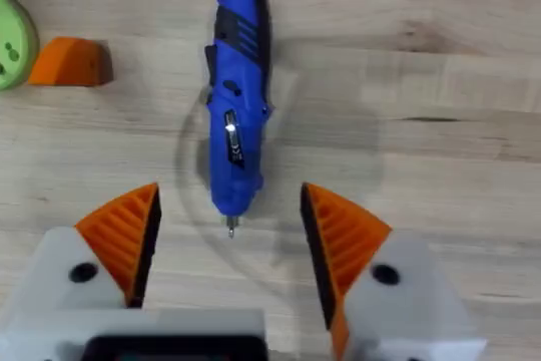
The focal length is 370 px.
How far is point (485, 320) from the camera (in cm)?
37.9
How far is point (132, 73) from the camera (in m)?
0.35
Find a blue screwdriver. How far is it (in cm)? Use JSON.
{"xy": [235, 110], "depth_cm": 30.6}
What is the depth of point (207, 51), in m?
0.31
